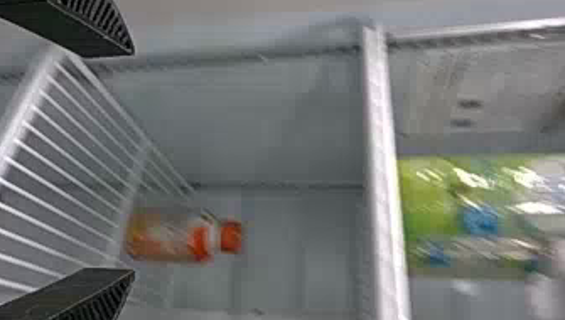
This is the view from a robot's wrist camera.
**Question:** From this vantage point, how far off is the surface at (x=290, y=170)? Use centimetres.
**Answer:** approx. 53.5 cm

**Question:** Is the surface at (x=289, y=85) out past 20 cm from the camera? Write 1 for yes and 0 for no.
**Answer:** 1

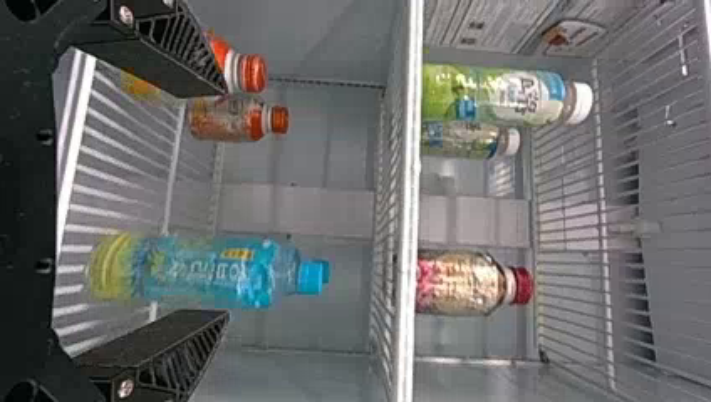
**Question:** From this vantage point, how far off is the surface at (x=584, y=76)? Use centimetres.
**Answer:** approx. 53.9 cm

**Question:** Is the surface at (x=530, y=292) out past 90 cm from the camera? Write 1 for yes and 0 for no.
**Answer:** 0

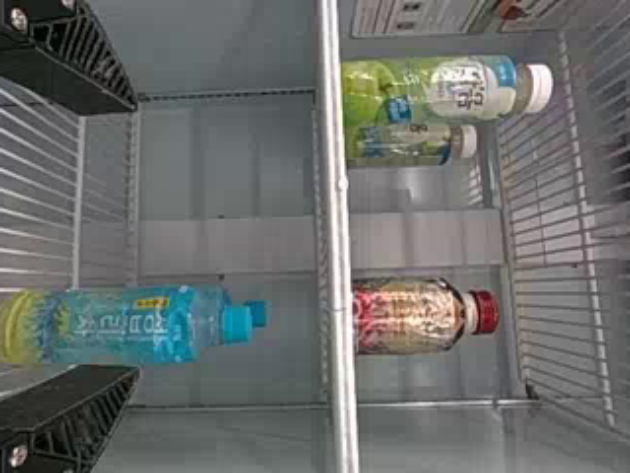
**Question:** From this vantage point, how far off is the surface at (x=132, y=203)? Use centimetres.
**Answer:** approx. 63.8 cm

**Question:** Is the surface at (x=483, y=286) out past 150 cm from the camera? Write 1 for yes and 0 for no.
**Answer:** 0

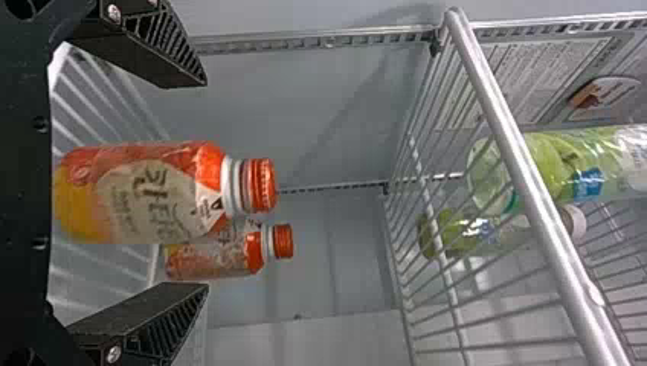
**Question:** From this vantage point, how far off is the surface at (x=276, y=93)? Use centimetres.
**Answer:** approx. 34.0 cm

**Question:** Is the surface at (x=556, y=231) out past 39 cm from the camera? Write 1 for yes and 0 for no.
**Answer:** 0

